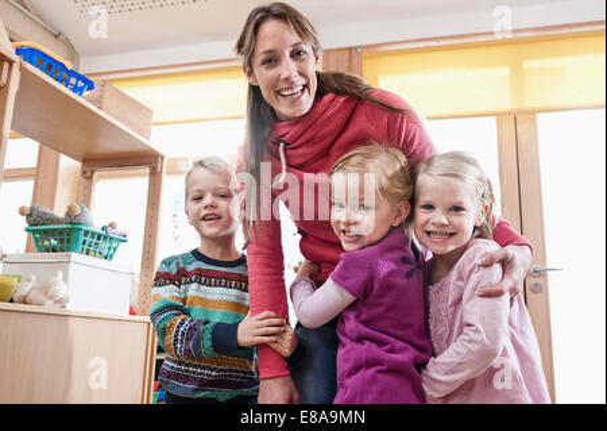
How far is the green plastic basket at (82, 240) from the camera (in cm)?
111.1
